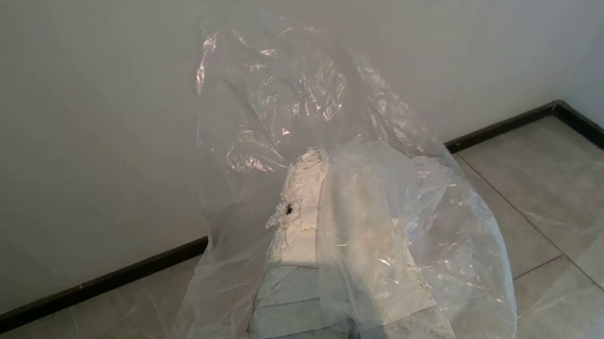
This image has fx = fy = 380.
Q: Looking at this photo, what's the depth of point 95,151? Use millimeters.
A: 624 mm
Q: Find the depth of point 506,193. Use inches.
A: 38.0 in
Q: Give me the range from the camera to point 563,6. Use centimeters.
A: 87.9 cm
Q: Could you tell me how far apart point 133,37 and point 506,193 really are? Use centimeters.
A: 90.0 cm
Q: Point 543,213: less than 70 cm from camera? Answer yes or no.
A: No
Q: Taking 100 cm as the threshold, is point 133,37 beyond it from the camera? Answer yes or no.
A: No
